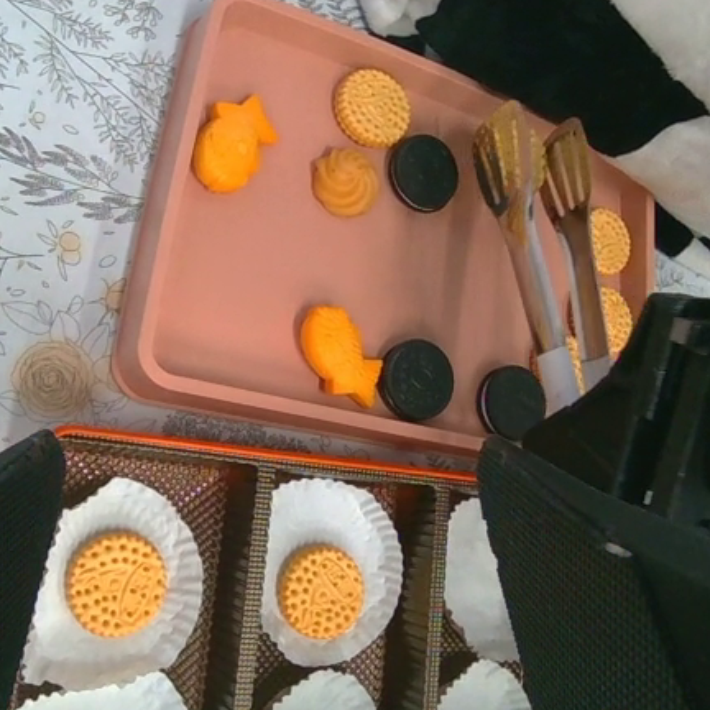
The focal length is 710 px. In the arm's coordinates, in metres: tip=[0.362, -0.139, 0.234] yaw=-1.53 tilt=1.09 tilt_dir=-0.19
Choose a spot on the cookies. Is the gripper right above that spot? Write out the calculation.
Cookies: pixel (372, 106)
Spot straight below the gripper: (96, 463)
Gap right in the picture ≈ 0.146 m
Gap up in the picture ≈ 0.211 m
Picture right, in the arm's axes = (cos(yaw), sin(yaw)) = (cos(-1.53), sin(-1.53)) = (0.041, -0.999)
Picture up, in the arm's axes = (-sin(yaw), cos(yaw)) = (0.999, 0.041)
Move = gap right · picture right + gap up · picture up = 0.146 · (0.041, -0.999) + 0.211 · (0.999, 0.041) = (0.217, -0.137) m
Goal = tip + move = (0.362, -0.139) + (0.217, -0.137) = (0.579, -0.276) m
Length of the move = √(0.217² + (-0.137)²) = 0.257 m
Lined up (within 0.02 m)? 0.257 ≥ 0.02, so no
